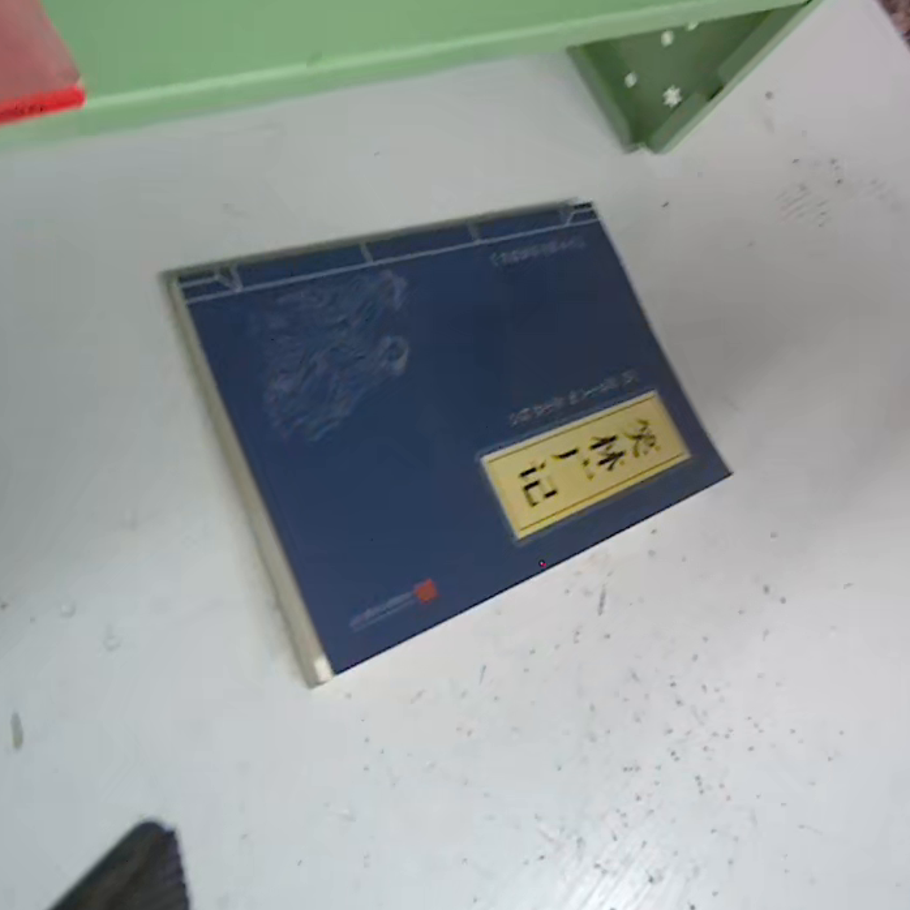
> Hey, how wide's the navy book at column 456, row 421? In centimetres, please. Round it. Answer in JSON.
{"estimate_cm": 13}
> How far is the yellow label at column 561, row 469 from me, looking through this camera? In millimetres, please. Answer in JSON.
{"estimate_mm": 331}
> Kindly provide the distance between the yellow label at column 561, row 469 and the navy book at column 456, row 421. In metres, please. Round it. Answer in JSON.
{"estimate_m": 0.04}
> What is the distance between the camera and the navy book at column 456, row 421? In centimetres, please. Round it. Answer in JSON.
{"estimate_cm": 32}
